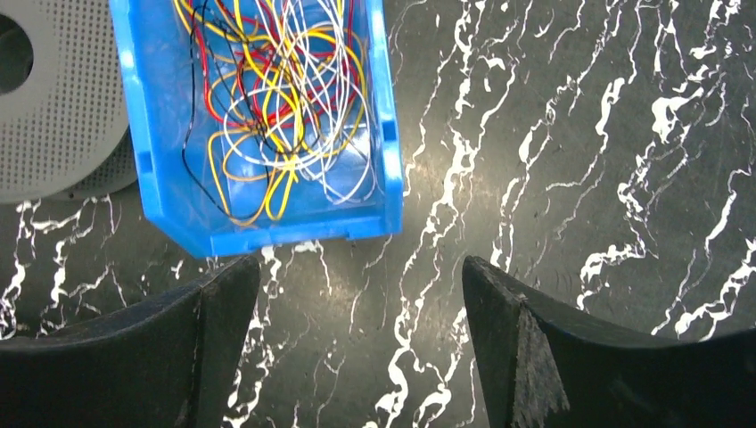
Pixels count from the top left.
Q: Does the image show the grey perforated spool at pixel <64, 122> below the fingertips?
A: no
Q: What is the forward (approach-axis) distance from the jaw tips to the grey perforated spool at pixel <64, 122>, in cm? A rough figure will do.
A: 14 centimeters
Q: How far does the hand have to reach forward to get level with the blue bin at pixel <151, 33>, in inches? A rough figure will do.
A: 6 inches
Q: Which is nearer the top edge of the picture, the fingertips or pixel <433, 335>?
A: the fingertips
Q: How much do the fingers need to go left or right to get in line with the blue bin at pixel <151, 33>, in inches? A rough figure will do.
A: left by 5 inches
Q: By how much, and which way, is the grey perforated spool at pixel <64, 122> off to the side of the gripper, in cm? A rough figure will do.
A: left by 20 centimeters
